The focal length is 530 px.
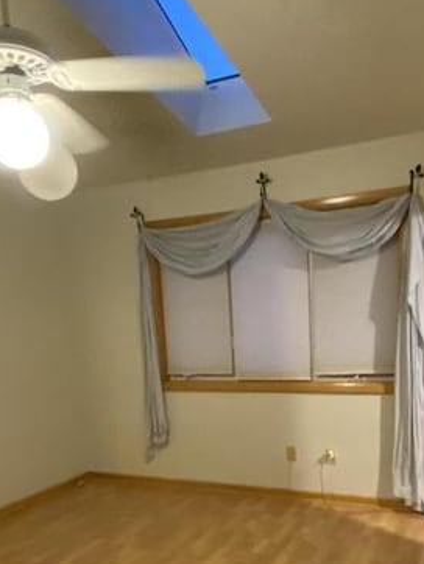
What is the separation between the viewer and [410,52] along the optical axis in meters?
2.62

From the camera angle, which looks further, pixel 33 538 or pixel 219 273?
pixel 219 273

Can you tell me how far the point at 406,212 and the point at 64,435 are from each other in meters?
2.94

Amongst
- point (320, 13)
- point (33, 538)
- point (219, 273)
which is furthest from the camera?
point (219, 273)

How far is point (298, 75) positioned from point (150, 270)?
172 centimetres

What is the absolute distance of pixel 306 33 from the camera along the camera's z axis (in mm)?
2596

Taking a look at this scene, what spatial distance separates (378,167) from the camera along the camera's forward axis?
336 centimetres

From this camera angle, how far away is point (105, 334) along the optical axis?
430 cm

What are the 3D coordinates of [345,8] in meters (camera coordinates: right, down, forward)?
(0.55, -1.05, 2.44)

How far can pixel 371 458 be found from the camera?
3204 millimetres

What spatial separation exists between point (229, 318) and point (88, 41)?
179 cm

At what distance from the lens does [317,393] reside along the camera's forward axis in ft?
11.2

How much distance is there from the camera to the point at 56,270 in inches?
170

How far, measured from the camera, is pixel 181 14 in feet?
9.78

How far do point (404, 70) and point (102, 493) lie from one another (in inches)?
131

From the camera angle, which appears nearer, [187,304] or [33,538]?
[33,538]

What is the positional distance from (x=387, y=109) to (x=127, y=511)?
2917 millimetres

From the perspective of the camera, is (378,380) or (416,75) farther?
(378,380)

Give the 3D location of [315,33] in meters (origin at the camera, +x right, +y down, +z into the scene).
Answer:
(0.46, -1.02, 2.59)

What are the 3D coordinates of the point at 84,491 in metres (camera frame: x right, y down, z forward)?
(-0.99, 1.66, 3.98)

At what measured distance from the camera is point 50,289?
4.23 m

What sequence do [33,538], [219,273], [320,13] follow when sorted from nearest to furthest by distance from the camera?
[320,13]
[33,538]
[219,273]

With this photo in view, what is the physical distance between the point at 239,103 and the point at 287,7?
91 cm
